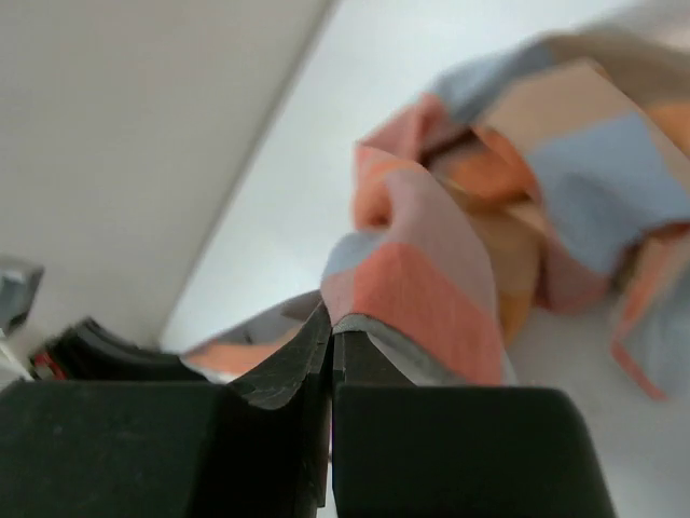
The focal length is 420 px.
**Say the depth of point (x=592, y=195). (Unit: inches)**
10 in

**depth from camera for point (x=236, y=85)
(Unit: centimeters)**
60 cm

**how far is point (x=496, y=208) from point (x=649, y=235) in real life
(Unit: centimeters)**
12 cm

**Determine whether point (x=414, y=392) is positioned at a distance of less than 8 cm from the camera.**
yes

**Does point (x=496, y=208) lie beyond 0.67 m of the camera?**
no

